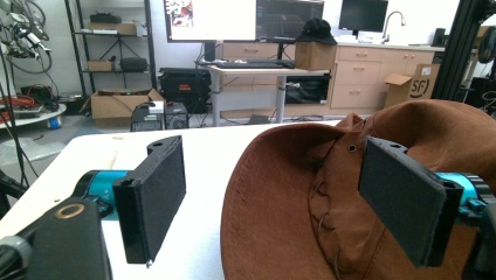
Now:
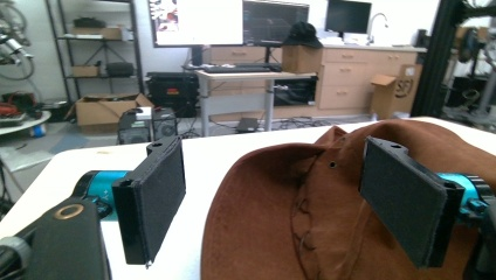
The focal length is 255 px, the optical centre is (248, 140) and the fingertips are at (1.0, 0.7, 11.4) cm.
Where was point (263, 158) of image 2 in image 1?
[282, 137]
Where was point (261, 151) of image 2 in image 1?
[280, 128]
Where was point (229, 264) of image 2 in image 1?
[248, 237]
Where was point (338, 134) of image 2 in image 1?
[355, 121]
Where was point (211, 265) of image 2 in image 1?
[231, 235]
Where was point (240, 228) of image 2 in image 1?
[258, 204]
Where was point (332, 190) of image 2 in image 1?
[352, 173]
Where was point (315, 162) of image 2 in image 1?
[333, 146]
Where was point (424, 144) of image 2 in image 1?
[455, 119]
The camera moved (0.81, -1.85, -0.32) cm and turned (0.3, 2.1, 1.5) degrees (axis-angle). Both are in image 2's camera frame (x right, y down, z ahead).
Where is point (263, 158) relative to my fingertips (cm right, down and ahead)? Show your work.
Same point in image 1: (282, 137)
Lens distortion: small
Corrected for the turn = (282, 137) rotated by (-0.3, -2.1, -1.5) degrees = (272, 138)
Shift in y = 138 − 158 = -20 px
Pixels from centre = 138 − 140 = -2 px
Depth = (focal length × move down − pixels from centre × move ahead) ÷ shift = (255 × (-1.85) − (-2) × (-0.32)) ÷ (-20) = (-471.75 − 0.64) ÷ (-20) = -472.39 ÷ (-20) = 23.6 cm
Right of the camera = (x − centre x) × depth ÷ focal length = (263 − 248) × 23.6 ÷ 255 = 1.4 cm
Down from the camera = (y − centre y) × depth ÷ focal length = (158 − 140) × 23.6 ÷ 255 = 1.7 cm
From the fingertips = (right, down, depth) − fingertips = (1.4, 1.7, 23.6) − (1.0, 0.7, 11.4) = (0.4, 1.0, 12.2) cm
Is that point where the fingertips would close? no
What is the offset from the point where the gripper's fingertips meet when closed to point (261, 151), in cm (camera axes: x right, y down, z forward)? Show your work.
Same point in image 1: (280, 128)
Lens distortion: small
Corrected for the turn = (280, 128) rotated by (-0.3, -2.1, -1.5) degrees = (270, 129)
Shift in y = 129 − 151 = -22 px
Pixels from centre = 129 − 140 = -11 px
Depth = (focal length × move down − pixels from centre × move ahead) ÷ shift = (255 × (-1.85) − (-11) × (-0.32)) ÷ (-22) = (-471.75 − 3.52) ÷ (-22) = -475.27 ÷ (-22) = 21.6 cm
Right of the camera = (x − centre x) × depth ÷ focal length = (261 − 248) × 21.6 ÷ 255 = 1.1 cm
Down from the camera = (y − centre y) × depth ÷ focal length = (151 − 140) × 21.6 ÷ 255 = 0.9 cm
From the fingertips = (right, down, depth) − fingertips = (1.1, 0.9, 21.6) − (1.0, 0.7, 11.4) = (0.1, 0.2, 10.2) cm
Is that point where the fingertips would close? no
